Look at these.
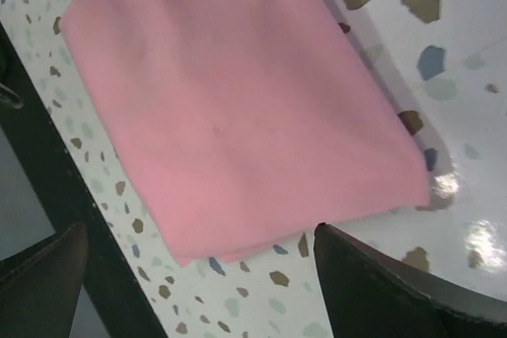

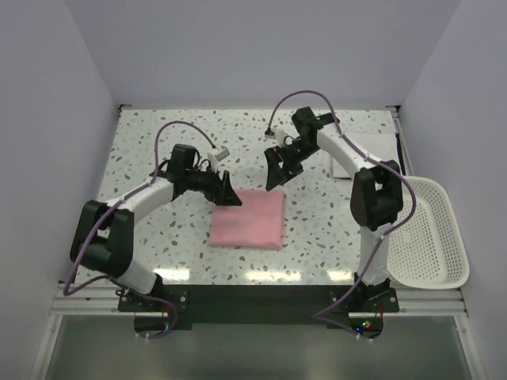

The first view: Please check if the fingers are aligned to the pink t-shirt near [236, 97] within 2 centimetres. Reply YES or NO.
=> NO
